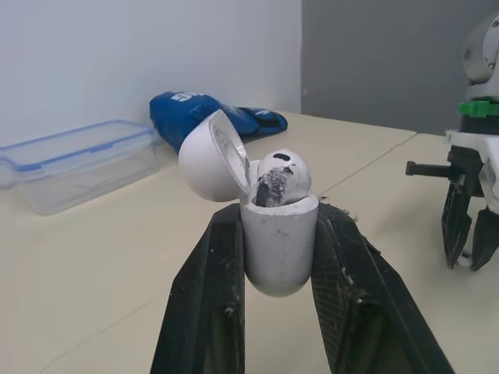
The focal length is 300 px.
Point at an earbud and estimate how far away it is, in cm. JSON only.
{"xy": [284, 181], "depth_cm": 7.5}
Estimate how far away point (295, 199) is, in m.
0.075
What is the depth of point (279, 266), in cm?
7.6
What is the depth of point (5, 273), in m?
0.301
